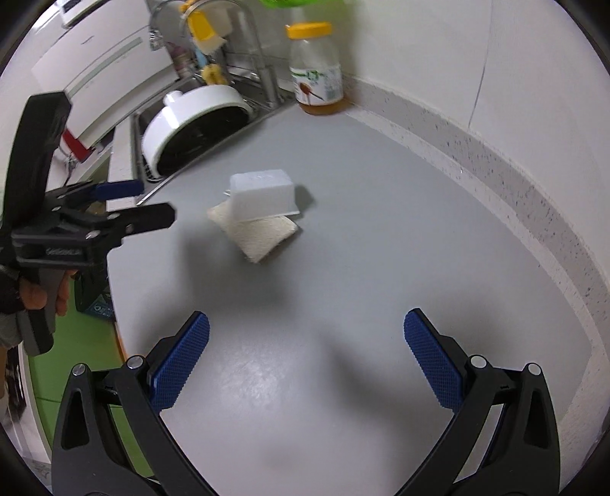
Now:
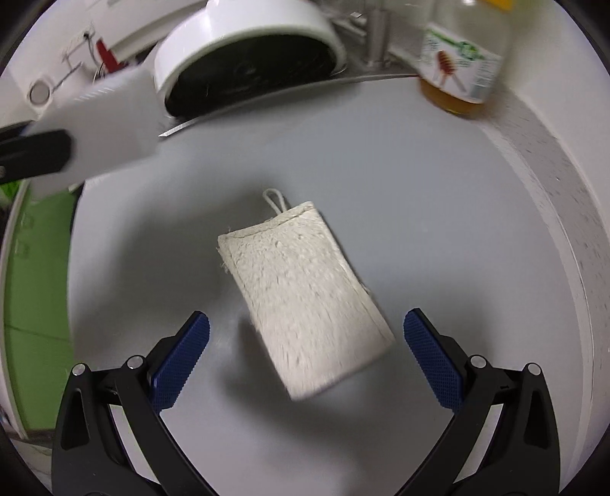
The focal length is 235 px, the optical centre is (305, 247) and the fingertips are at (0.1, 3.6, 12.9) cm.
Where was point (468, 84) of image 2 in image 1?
[322, 93]
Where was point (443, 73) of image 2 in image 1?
[306, 95]
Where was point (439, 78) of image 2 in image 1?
[306, 98]
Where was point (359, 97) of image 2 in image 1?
[267, 130]
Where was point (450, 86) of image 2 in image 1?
[313, 100]
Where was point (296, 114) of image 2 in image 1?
[233, 152]
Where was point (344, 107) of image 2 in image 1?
[261, 138]
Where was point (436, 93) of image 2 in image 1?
[310, 107]
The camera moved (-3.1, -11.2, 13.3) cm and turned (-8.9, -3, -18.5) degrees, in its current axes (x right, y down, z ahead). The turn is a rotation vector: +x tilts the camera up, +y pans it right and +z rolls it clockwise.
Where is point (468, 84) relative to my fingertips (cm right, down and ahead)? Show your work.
Match in image 1: (322, 93)
Lens distortion: too large to triangulate
Depth ≈ 14.9 cm
Right of the camera ≈ 16.5 cm
Down from the camera ≈ -16.5 cm
From the fingertips = (right, down, depth) − fingertips = (16.5, -16.5, 14.9) − (0.1, 3.6, 12.9) = (16.4, -20.1, 2.0) cm
If I closed now, would that point be between the fingertips? no
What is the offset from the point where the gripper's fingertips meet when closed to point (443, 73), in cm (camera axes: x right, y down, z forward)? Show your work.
Match in image 1: (306, 95)
Lens distortion: too large to triangulate
Depth ≈ 15.8 cm
Right of the camera ≈ 14.2 cm
Down from the camera ≈ -17.7 cm
From the fingertips = (right, down, depth) − fingertips = (14.2, -17.7, 15.8) − (0.1, 3.6, 12.9) = (14.1, -21.3, 2.9) cm
If I closed now, would that point be between the fingertips? no
